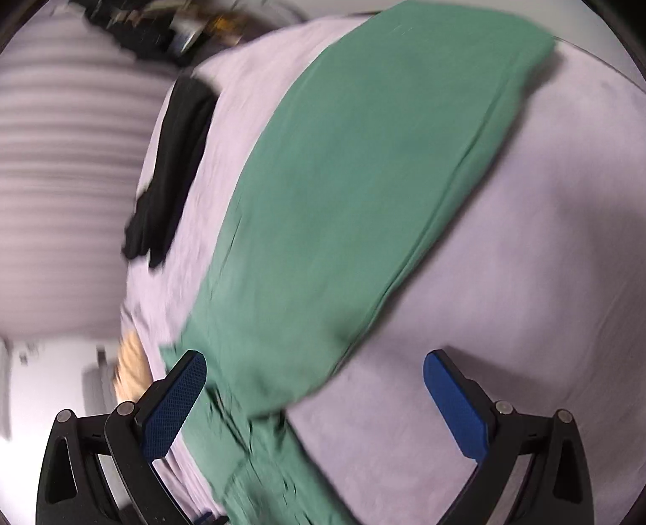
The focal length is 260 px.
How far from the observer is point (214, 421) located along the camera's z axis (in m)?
0.33

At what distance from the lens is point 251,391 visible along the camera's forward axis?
0.808 feet

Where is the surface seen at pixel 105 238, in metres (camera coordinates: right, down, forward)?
(-1.459, -0.189, 1.269)

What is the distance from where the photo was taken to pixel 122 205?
49.29 inches

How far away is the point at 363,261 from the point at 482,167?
84 mm

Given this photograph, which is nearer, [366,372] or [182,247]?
[366,372]

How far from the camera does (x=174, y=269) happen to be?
44.8 centimetres

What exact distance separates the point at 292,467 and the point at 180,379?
8.25 inches

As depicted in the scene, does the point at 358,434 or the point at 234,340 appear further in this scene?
the point at 234,340

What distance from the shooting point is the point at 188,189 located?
0.38m

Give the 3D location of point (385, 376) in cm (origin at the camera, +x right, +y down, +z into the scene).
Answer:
(3.9, 6.9, 14.4)

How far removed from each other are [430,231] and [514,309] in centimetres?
5.7

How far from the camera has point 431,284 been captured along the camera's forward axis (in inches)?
4.97

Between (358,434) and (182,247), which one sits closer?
(358,434)

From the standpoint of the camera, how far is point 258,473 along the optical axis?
0.26 m

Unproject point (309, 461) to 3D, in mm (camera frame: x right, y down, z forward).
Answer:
(-11, 186, 188)

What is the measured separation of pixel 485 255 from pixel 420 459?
12.7cm

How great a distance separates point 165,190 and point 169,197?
0.01 m

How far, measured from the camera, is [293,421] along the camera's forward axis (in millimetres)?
206

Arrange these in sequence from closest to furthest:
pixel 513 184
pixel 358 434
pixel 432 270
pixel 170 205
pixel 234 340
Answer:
1. pixel 513 184
2. pixel 432 270
3. pixel 358 434
4. pixel 234 340
5. pixel 170 205

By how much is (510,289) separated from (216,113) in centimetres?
38.4

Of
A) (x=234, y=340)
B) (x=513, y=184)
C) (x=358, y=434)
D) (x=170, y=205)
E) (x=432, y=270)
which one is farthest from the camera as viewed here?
(x=170, y=205)

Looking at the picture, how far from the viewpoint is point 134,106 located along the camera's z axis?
95.5 cm
